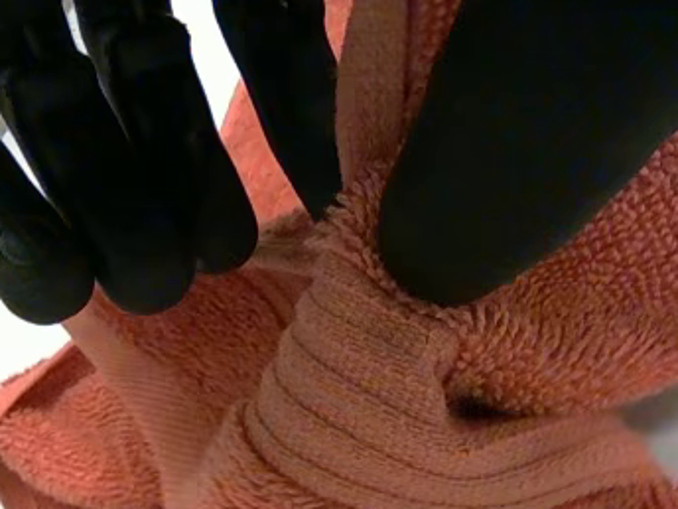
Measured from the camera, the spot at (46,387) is 216 mm away.
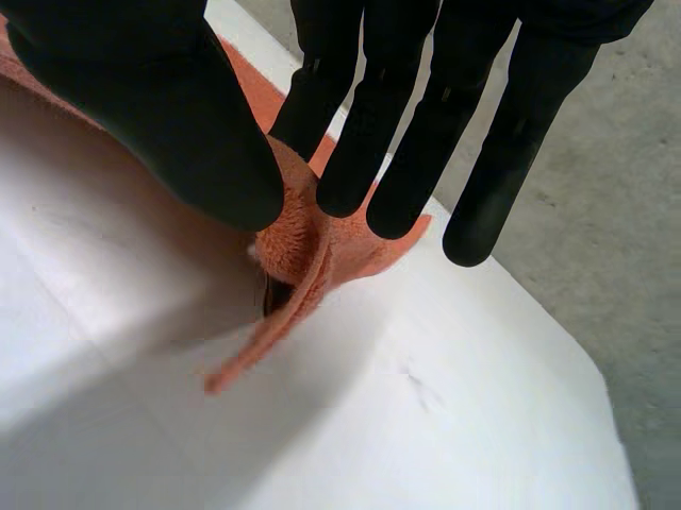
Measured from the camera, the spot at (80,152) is 239 mm away.
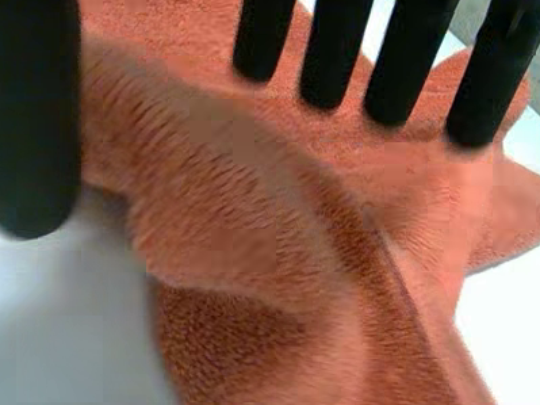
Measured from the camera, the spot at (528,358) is 255 mm away.
